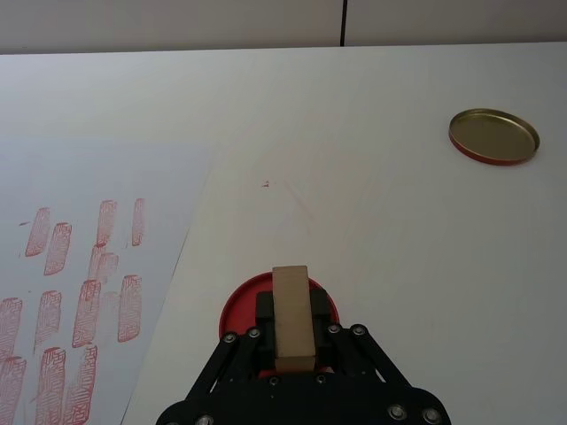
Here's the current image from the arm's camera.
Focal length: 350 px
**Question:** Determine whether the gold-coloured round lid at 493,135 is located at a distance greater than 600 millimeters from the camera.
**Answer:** No.

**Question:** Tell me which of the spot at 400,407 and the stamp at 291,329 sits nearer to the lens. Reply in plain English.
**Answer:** The spot at 400,407 is in front.

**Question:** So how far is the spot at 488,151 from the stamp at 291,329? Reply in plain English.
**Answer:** Estimated: 228 millimeters.

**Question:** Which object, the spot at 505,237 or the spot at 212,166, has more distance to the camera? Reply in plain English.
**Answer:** The spot at 212,166, I'd say.

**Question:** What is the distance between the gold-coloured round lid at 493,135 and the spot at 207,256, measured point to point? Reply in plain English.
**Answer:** roughly 250 millimeters

